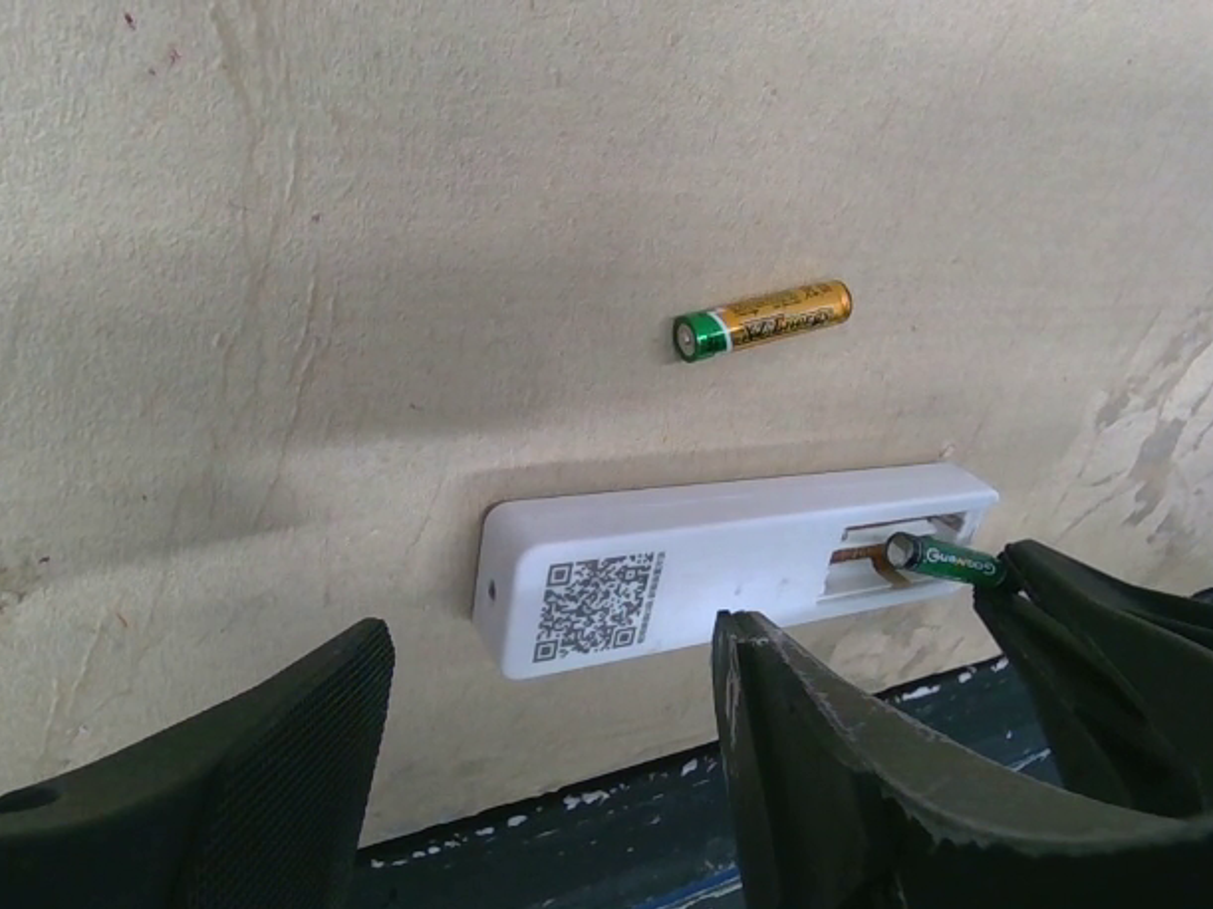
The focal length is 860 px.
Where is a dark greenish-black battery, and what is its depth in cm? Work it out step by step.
Position in the image: (943, 560)
Edge pixels: (885, 547), (1006, 572)
Size in the image = sqrt((1006 - 885)^2 + (572 - 547)^2) = 124 px
Physical size: about 3.3 cm
Depth = focal length * physical size / size in the image = 860 * 3.3 / 124 = 22.9 cm
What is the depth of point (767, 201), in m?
0.182
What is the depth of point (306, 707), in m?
0.102
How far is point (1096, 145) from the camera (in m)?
0.223
